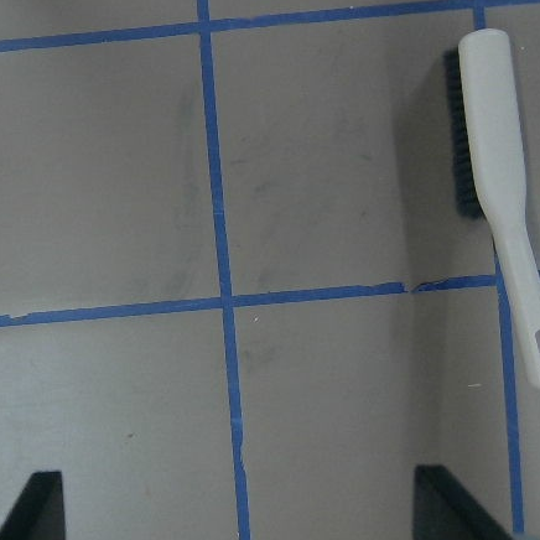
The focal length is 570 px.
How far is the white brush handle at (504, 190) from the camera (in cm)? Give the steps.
Actual size ≈ 27.6 cm
Edges: (478, 32), (537, 387)
Size in pixels = √((537 - 478)² + (387 - 32)²) = 360 px
Distance = focal length · actual size / size in pixels = 570 · 27.6 / 360 = 43.7 cm
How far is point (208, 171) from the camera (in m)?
0.501
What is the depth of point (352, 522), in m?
0.501
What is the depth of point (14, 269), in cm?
50.3
